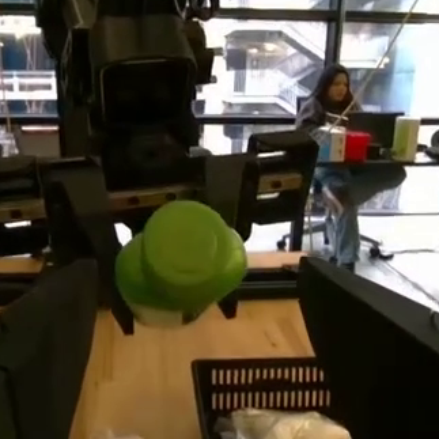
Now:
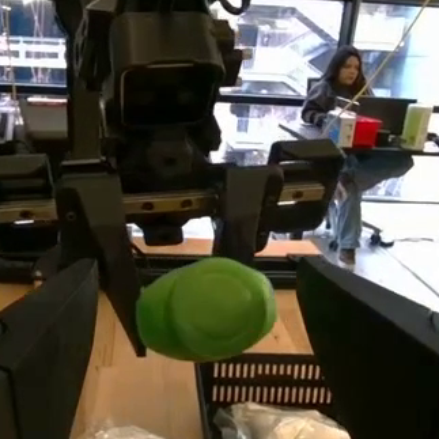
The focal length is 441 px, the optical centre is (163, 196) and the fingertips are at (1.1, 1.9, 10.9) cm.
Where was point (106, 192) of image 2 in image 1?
[90, 183]
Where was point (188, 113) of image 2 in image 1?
[166, 112]
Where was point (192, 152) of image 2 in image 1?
[171, 146]
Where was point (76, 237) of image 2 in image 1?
[63, 229]
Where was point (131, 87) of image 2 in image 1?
[110, 85]
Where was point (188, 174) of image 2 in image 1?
[169, 167]
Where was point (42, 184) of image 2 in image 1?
[31, 184]
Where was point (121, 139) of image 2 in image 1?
[104, 136]
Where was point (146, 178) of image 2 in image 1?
[129, 175]
